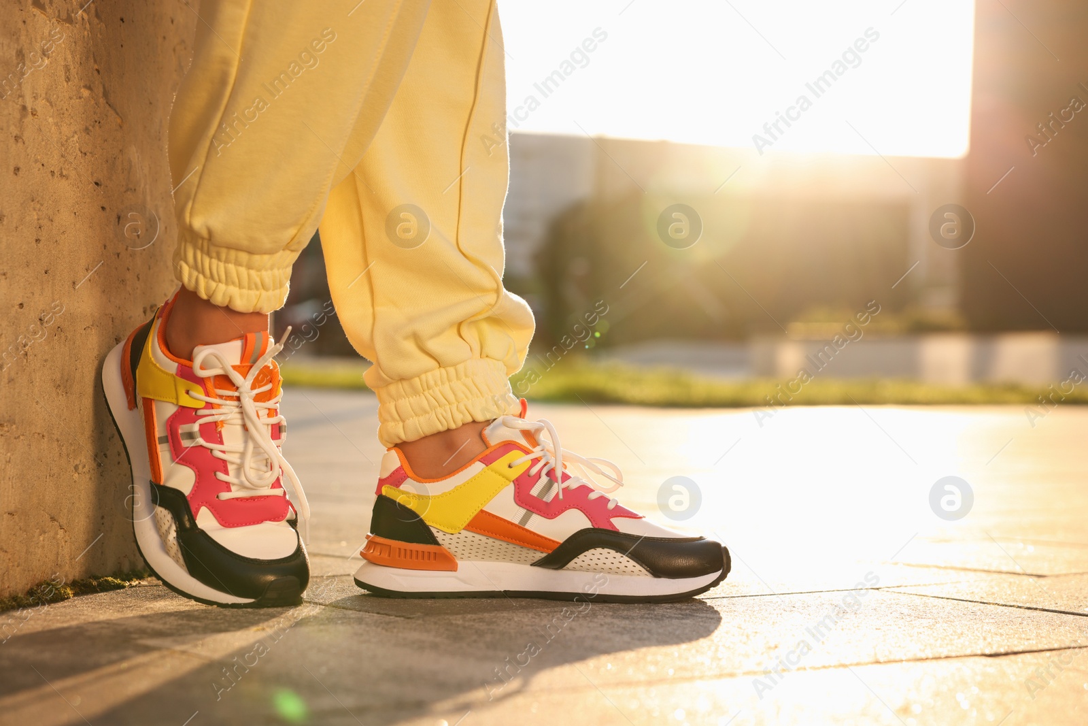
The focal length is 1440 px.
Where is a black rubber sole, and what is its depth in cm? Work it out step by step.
Pixel: (554, 595)
Edge pixels: (362, 588), (727, 575)
Size in the image = √((727 - 362)² + (588 - 575)²) = 365 px
True size ≈ 27.4 cm
Distance from the camera = focal length · true size / size in the image = 1440 · 27.4 / 365 = 108.1 cm
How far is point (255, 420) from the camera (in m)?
1.05
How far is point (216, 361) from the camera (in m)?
1.04
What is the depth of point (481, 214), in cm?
111.5
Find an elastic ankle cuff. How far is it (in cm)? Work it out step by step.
Pixel: (444, 401)
Edge pixels: (378, 419), (509, 383)
Size in the image = √((509 - 378)² + (419 - 383)²) = 136 px
True size ≈ 10.4 cm
Distance from the camera = focal length · true size / size in the image = 1440 · 10.4 / 136 = 110.1 cm
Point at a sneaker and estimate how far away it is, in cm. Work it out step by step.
Pixel: (525, 528)
Edge pixels: (375, 515), (727, 551)
Size in the image = √((727 - 375)² + (551 - 515)²) = 354 px
True size ≈ 26.9 cm
Distance from the camera = focal length · true size / size in the image = 1440 · 26.9 / 354 = 109.4 cm
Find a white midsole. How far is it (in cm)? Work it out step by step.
Pixel: (525, 579)
Edge pixels: (355, 576), (714, 579)
Size in the image = √((714 - 355)² + (579 - 576)²) = 359 px
True size ≈ 27.0 cm
Distance from the camera = focal length · true size / size in the image = 1440 · 27.0 / 359 = 108.3 cm
